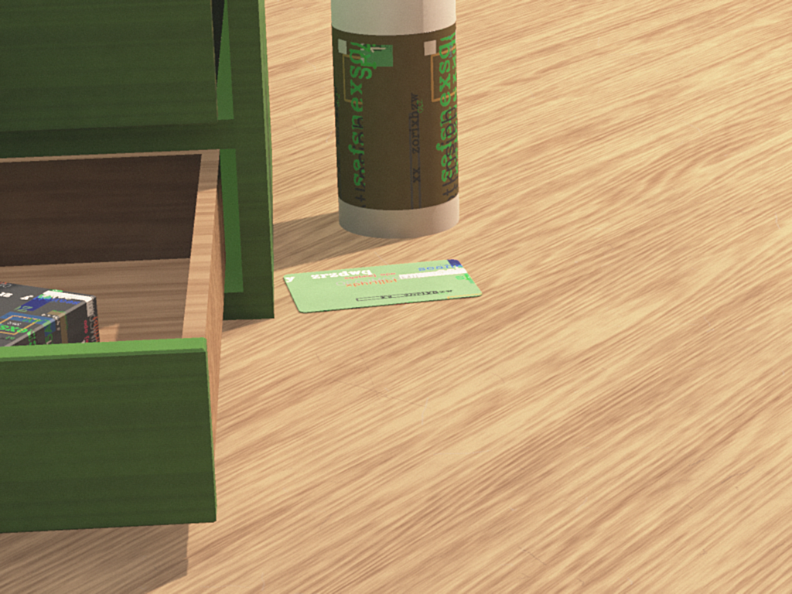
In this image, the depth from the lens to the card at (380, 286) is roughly 948 millimetres.
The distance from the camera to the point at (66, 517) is 682 millimetres.
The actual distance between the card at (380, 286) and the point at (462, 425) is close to 166 millimetres.
